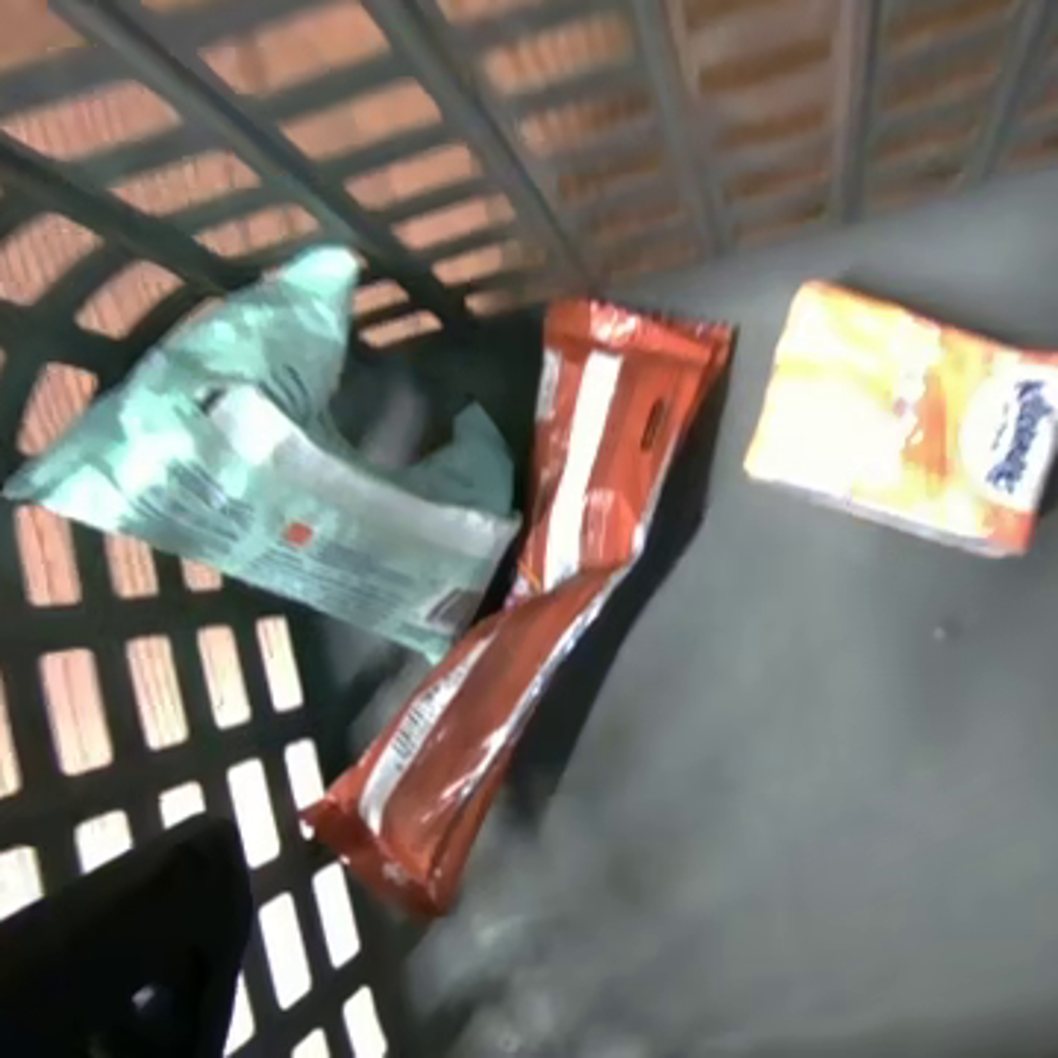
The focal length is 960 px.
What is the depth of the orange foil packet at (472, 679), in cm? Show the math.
Real size ≈ 17.0 cm
Opposite edges: (371, 889), (650, 315)
Apparent size = √((650 − 371)² + (889 − 315)²) = 638 px
Distance from the camera = focal length × real size ÷ apparent size = 960 × 17.0 ÷ 638 = 25.6 cm
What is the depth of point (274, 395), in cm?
19.6
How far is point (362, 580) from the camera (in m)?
0.228
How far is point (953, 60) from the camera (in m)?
0.192
